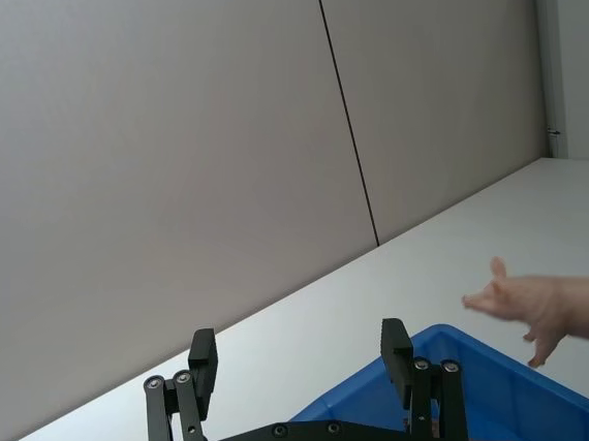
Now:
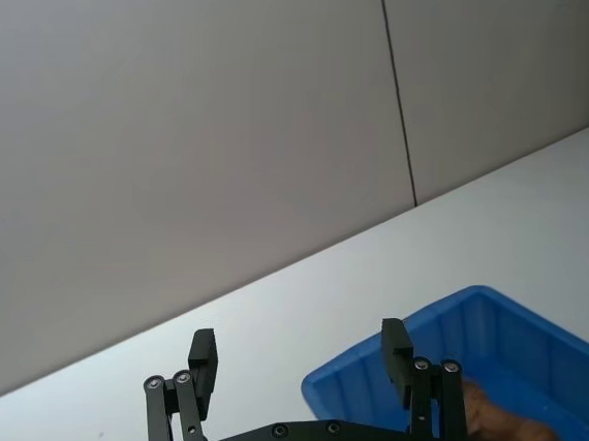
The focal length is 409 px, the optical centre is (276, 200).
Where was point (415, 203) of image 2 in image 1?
[378, 243]
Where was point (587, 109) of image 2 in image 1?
[524, 149]
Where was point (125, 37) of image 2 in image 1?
[79, 91]
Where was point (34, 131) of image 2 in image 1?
out of view
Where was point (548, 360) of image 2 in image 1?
[511, 398]
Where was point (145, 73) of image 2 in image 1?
[100, 126]
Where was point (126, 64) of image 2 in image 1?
[80, 117]
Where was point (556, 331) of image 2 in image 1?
[516, 366]
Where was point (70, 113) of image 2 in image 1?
[20, 167]
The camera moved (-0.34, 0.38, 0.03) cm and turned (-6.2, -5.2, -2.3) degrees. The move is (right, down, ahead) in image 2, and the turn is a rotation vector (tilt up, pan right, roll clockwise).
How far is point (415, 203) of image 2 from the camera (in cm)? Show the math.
Same point in image 1: (378, 243)
Lens distortion: small
Corrected for the turn = (378, 243) rotated by (6.2, 5.2, 2.3) degrees = (417, 204)
Shift in x = 417 - 415 = 2 px, too small to triangulate
Estimated depth ~ 65.7 cm
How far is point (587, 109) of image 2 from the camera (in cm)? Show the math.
Same point in image 1: (524, 149)
Lens distortion: small
Corrected for the turn = (524, 149) rotated by (6.2, 5.2, 2.3) degrees = (586, 110)
Shift in x = 586 - 587 = -1 px, too small to triangulate
Estimated depth ~ 75.6 cm
